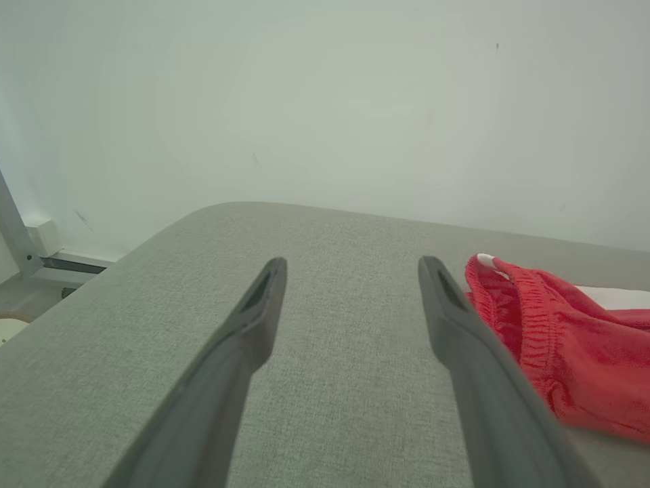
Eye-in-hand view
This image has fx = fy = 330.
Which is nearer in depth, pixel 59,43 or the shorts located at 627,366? the shorts located at 627,366
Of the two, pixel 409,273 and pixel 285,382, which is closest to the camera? pixel 285,382
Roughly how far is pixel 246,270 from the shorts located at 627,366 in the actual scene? 0.318 m
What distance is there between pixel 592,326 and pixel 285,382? 0.208 m
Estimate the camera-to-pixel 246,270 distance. 0.338 m
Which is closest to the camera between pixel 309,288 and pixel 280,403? pixel 280,403
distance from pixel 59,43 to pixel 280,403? 0.834 m
